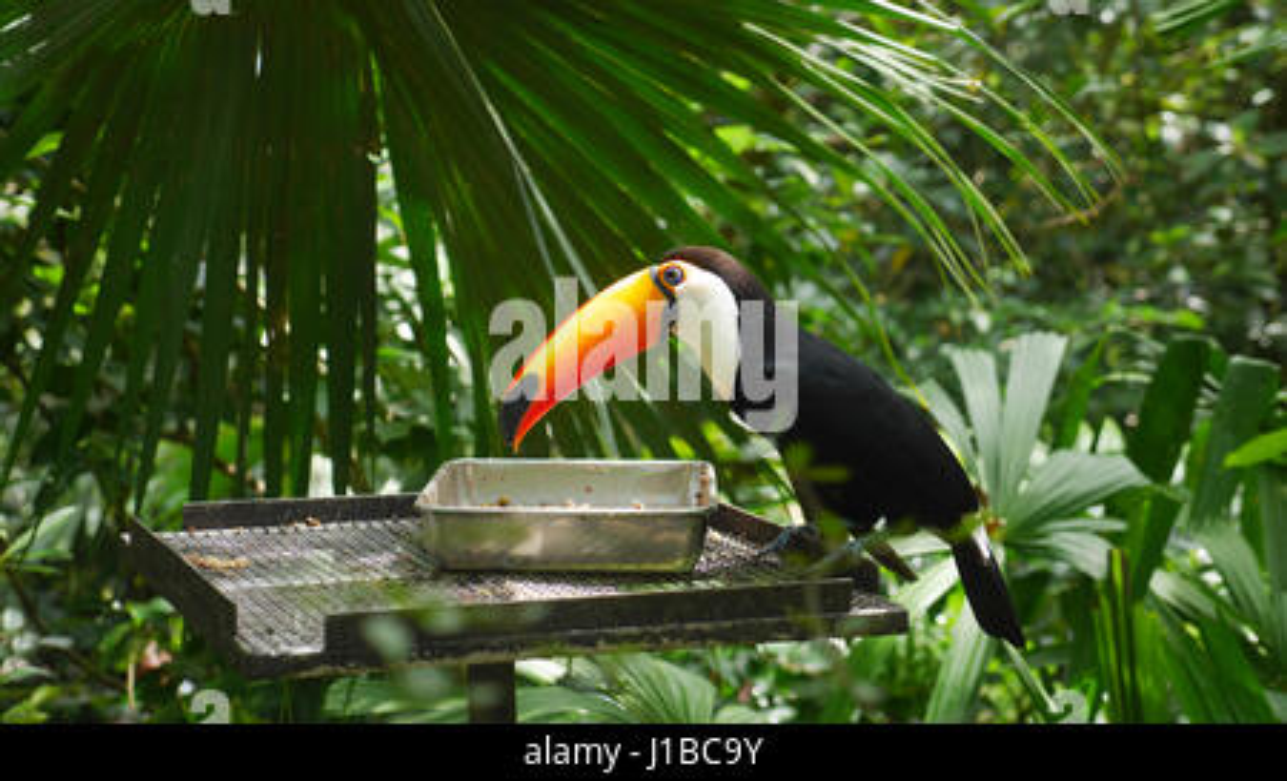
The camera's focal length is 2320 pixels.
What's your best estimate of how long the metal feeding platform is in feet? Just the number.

1.9

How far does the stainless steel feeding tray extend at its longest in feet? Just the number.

0.7

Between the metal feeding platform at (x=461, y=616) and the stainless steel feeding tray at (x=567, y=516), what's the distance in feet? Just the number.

0.6

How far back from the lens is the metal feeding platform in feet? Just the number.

5.3

